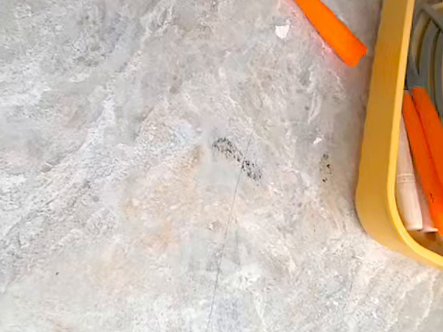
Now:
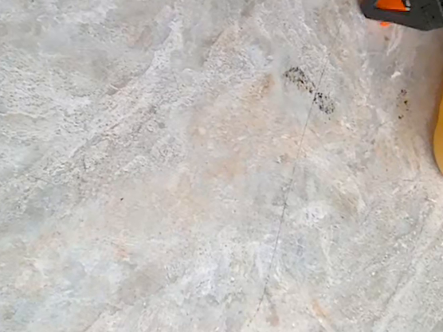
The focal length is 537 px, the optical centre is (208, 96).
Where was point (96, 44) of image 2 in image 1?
[31, 125]
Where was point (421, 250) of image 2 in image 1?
[352, 307]
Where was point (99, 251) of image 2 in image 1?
[35, 327]
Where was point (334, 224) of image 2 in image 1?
[267, 287]
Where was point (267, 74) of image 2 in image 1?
[196, 145]
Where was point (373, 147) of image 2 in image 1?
[300, 210]
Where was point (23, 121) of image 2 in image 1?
out of view
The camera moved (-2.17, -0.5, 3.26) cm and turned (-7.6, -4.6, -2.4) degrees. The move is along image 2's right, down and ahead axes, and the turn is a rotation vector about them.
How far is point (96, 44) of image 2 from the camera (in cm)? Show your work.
In image 1: (31, 125)
Lens distortion: small
Without the rotation = (31, 125) rotated by (7.6, 4.6, 2.4) degrees = (78, 47)
Shift in x = 78 − 96 = -18 px
Pixels from centre = 78 − 208 = -130 px
Depth = (focal length × move right − pixels from centre × move ahead) / shift = (537 × (-2.17) − (-130) × 3.26) / (-18) = (-1165.29 − (-423.8)) / (-18) = -741.49 / (-18) = 41.2 cm
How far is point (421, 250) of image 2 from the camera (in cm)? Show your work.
In image 1: (352, 307)
Lens distortion: small, but non-square pixels can throw off triangulation
Depth ≈ 49.8 cm
